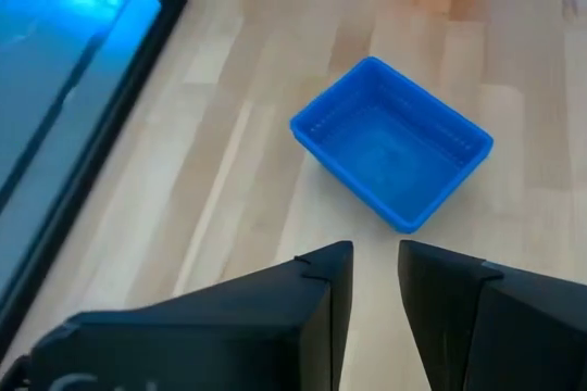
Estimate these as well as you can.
the blue basket @ (390, 141) offset from gripper (L/R) = Right: 1.6 inches
